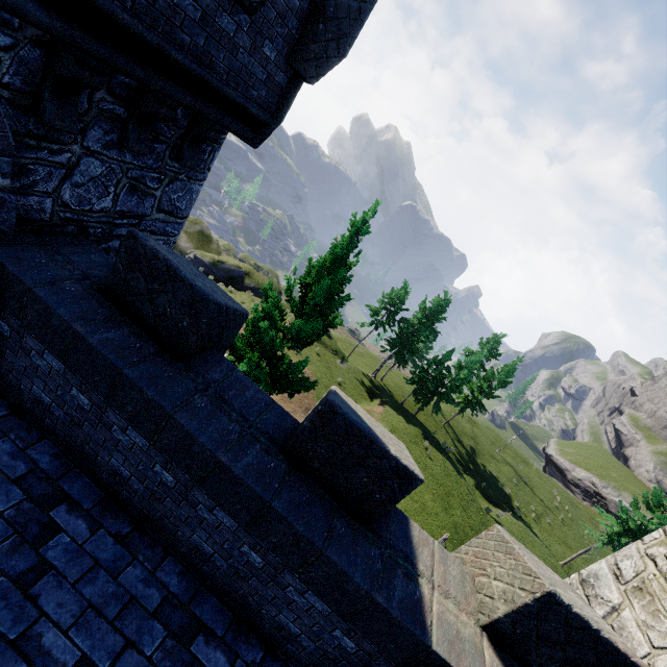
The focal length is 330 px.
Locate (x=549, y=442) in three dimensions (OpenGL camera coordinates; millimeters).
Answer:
(44458, -22390, -68562)

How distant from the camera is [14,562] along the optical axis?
323 centimetres

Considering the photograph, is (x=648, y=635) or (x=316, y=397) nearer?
(x=648, y=635)

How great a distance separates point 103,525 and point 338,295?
7568 millimetres

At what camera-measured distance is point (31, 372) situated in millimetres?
3992

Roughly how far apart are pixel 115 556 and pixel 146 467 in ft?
3.25

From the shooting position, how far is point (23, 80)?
3248 millimetres

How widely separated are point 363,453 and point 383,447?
9.5 inches

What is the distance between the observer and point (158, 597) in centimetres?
366

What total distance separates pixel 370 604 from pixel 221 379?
2953 millimetres

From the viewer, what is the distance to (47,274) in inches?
153

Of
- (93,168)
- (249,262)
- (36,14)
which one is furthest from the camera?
(249,262)

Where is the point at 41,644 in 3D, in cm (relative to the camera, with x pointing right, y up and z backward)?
(-259, -276, -296)

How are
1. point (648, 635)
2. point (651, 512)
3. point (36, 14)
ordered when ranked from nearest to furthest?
point (36, 14), point (648, 635), point (651, 512)

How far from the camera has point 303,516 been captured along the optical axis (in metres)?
3.49

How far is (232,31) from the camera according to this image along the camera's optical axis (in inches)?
162

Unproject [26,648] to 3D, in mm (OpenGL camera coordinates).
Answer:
(-2662, -2734, -2893)

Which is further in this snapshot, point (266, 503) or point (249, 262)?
point (249, 262)

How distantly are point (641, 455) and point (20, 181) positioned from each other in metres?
93.0

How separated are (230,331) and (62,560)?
3.04 metres

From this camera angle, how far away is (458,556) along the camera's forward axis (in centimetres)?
487

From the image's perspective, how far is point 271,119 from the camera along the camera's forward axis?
18.9 ft

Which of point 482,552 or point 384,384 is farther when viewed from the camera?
point 384,384
